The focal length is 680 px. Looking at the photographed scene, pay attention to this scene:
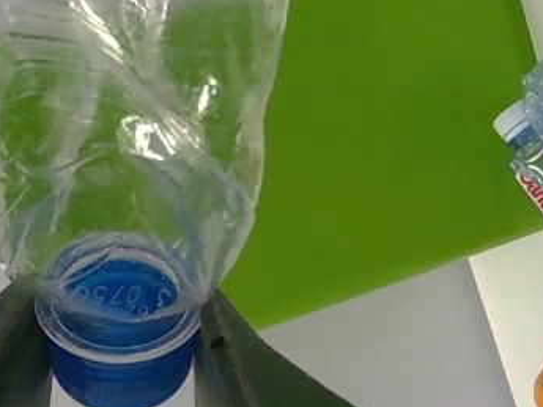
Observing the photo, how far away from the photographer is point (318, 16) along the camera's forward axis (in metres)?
0.49

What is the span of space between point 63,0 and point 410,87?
43.7cm

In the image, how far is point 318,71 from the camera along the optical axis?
48.9 cm

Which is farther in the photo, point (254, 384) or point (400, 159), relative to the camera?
point (400, 159)

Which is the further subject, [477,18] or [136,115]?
[477,18]

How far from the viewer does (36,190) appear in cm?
9.5

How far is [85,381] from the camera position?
0.380 ft

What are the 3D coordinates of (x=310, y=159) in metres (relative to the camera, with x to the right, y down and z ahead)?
(0.025, -0.031, 0.493)

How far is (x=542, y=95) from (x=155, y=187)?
38.7cm

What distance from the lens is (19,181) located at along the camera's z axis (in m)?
0.09

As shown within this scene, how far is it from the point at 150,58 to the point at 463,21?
1.472 feet

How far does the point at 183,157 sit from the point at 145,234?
13mm

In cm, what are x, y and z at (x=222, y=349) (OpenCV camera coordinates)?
(-0.8, 2.2, 10.2)

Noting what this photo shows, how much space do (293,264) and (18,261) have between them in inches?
15.93

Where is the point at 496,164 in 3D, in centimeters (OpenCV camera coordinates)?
(15.4, -2.7, 51.6)

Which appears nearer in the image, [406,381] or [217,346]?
[217,346]

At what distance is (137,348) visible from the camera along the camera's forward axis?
11.2cm

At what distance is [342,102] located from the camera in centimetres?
49.3

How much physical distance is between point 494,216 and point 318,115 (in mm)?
146

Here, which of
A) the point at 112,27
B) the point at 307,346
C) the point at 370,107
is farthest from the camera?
the point at 307,346

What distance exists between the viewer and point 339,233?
50.2 cm

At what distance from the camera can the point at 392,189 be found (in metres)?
0.51

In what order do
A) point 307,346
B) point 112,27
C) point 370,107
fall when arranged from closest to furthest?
point 112,27 → point 370,107 → point 307,346
